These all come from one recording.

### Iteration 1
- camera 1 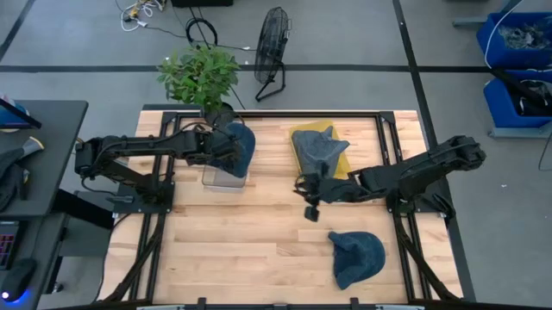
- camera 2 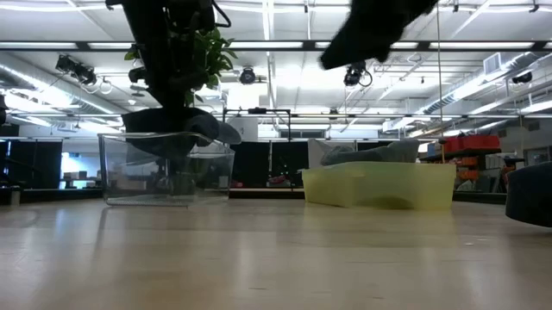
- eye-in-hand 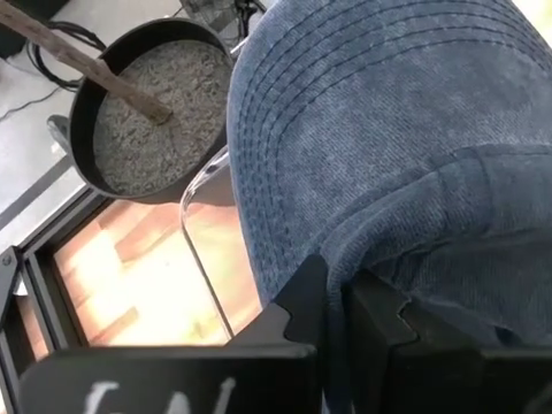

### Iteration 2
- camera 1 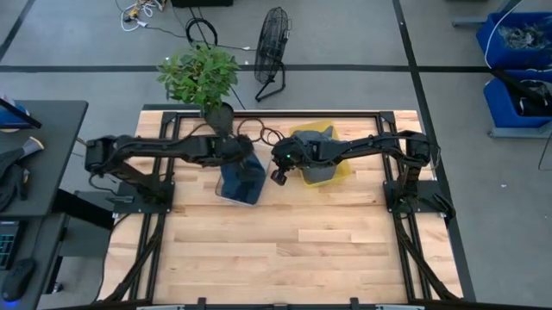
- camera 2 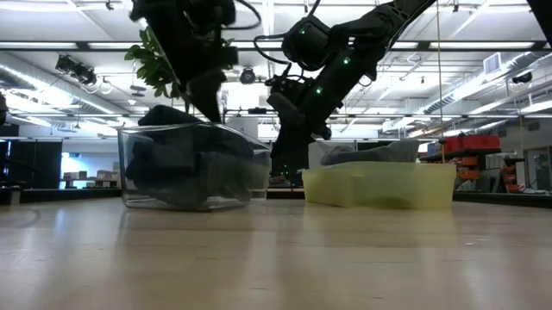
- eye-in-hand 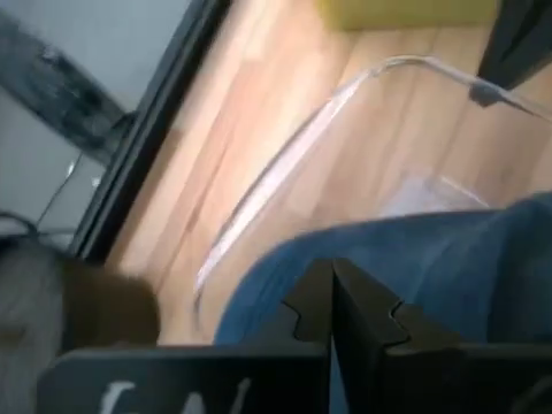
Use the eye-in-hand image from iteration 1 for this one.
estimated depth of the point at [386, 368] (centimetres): 6.1
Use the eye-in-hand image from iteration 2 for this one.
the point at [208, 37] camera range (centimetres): 34.8
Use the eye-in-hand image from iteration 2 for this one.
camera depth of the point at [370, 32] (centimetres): 28.6
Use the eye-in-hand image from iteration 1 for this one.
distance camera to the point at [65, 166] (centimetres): 163.5
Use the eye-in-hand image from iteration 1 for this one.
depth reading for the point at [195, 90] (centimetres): 24.1
